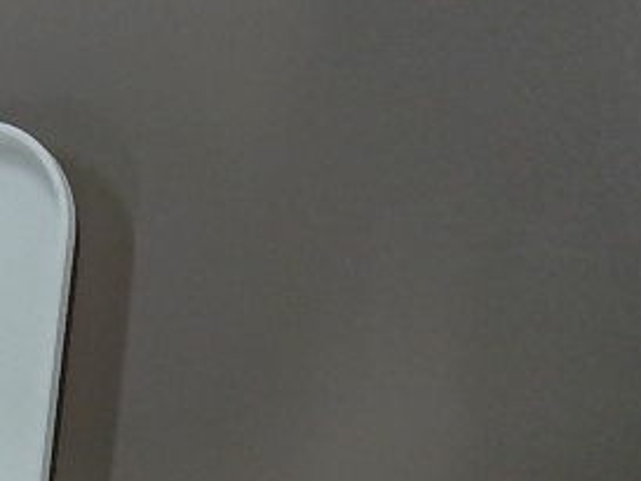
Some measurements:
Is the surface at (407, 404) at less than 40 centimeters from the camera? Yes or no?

yes

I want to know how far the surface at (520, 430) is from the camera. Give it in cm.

29.2 centimeters

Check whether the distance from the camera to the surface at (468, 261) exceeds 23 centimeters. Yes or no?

yes

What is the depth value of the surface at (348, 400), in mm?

306 millimeters

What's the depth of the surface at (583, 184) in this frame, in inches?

11.6 inches

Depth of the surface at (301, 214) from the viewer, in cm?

31.7 centimeters

